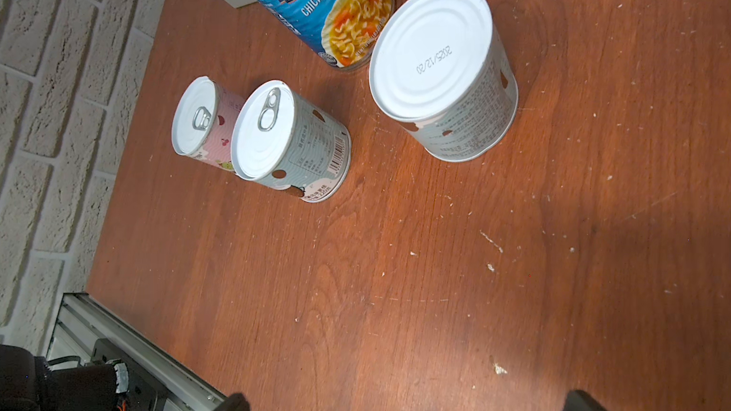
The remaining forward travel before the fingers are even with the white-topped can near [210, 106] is 0.254 m.
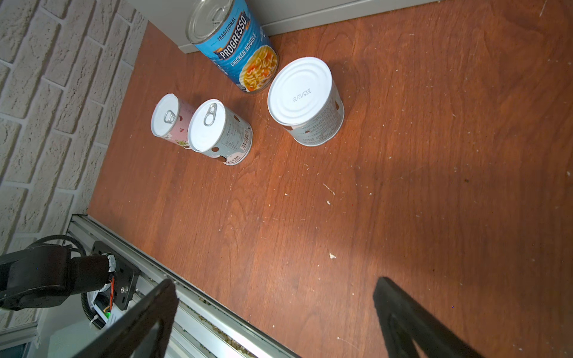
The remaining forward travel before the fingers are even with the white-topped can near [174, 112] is 0.286 m.
